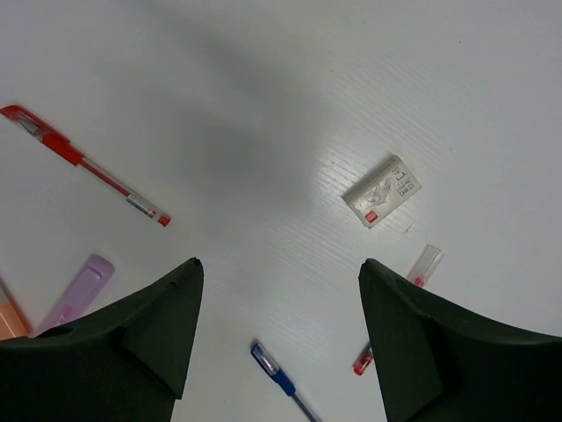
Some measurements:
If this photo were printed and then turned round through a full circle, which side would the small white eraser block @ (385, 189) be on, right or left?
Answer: right
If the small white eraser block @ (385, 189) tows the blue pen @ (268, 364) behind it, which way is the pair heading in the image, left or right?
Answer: right
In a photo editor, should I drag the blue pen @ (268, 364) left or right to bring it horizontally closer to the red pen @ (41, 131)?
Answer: left
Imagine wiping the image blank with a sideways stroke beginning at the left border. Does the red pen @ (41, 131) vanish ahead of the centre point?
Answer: yes
